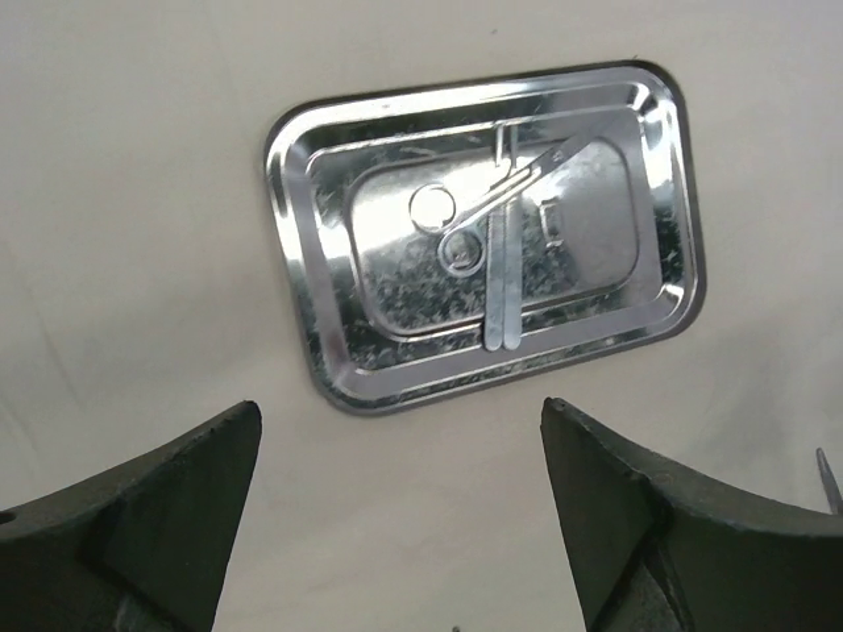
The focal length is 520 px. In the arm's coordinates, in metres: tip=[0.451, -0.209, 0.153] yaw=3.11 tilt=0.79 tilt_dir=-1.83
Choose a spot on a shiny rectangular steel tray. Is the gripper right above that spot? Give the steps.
Shiny rectangular steel tray: pixel (481, 233)
Going straight down, the gripper lands at: (358, 347)
Gap right in the image: about 0.068 m
Gap up in the image: about 0.061 m
Image right, in the arm's axes = (cos(yaw), sin(yaw)) = (cos(3.11), sin(3.11)) = (-1.000, 0.032)
Image up, in the arm's axes = (-sin(yaw), cos(yaw)) = (-0.032, -1.000)
Move = gap right * image right + gap up * image up = 0.068 * (-1.000, 0.032) + 0.061 * (-0.032, -1.000) = (-0.070, -0.059) m
New position = tip + move = (0.451, -0.209) + (-0.070, -0.059) = (0.381, -0.268) m
Length of the move = sqrt((-0.070)^2 + (-0.059)^2) = 0.092 m
Lined up (within 0.02 m)? 0.092 >= 0.02, so no
